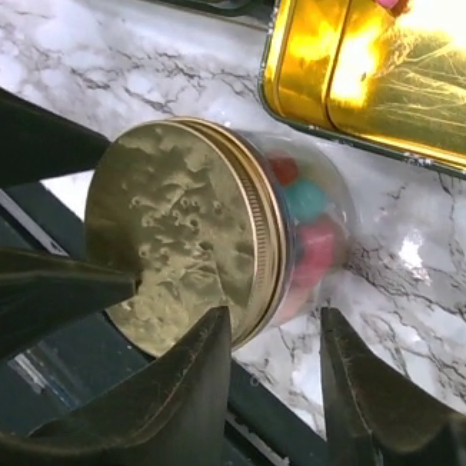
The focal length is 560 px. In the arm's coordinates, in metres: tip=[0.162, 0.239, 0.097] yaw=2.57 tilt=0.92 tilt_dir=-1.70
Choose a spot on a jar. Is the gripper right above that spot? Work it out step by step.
Jar: pixel (227, 217)
Spot straight below the gripper: (387, 284)
Gap right in the image ≈ -0.026 m
Gap up in the image ≈ 0.028 m
Image right, in the arm's axes = (cos(yaw), sin(yaw)) = (cos(2.57), sin(2.57)) = (-0.841, 0.541)
Image up, in the arm's axes = (-sin(yaw), cos(yaw)) = (-0.541, -0.841)
Move = gap right × image right + gap up × image up = -0.026 × (-0.841, 0.541) + 0.028 × (-0.541, -0.841) = (0.007, -0.038) m
New position = tip + move = (0.162, 0.239) + (0.007, -0.038) = (0.169, 0.201) m
Distance to move = √(0.007² + (-0.038)²) = 0.039 m
Lined up (within 0.02 m)? 0.039 ≥ 0.02, so no
